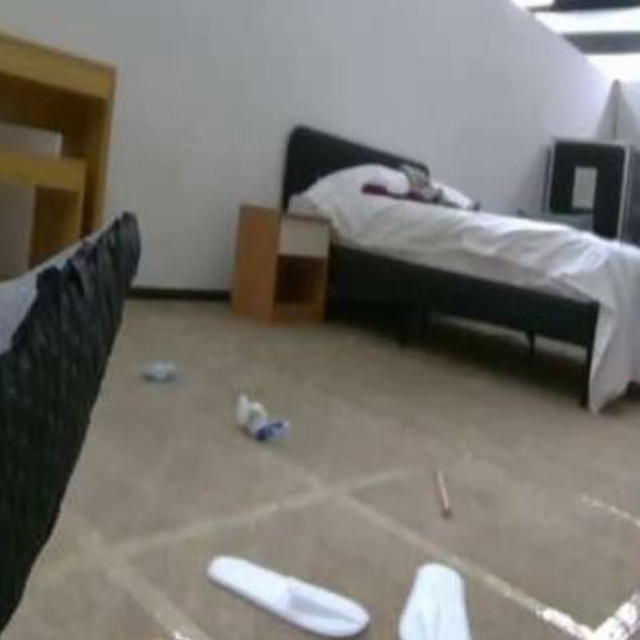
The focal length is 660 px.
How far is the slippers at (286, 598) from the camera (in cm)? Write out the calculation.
Real size ≈ 26.0 cm
Edges: (207, 570), (366, 628)
Size in the image = sqrt((366 - 207)^2 + (628 - 570)^2) = 169 px
Depth = focal length * real size / size in the image = 660 * 26.0 / 169 = 101.5 cm
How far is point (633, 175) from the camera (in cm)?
574.9
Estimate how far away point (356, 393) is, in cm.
224.8
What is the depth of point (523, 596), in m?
1.122
